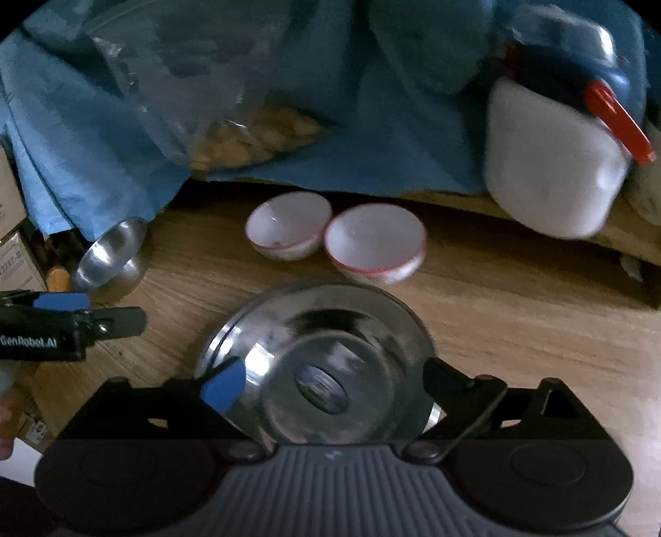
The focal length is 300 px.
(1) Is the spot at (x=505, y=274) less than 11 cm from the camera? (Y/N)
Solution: N.
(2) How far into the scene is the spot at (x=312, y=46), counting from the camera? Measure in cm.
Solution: Maybe 23.2 cm.
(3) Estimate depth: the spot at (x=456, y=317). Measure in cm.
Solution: Around 23.8 cm.
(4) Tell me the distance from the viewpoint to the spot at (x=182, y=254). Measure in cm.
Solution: About 35.1 cm.
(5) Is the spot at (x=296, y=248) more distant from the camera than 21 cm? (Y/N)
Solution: Y.
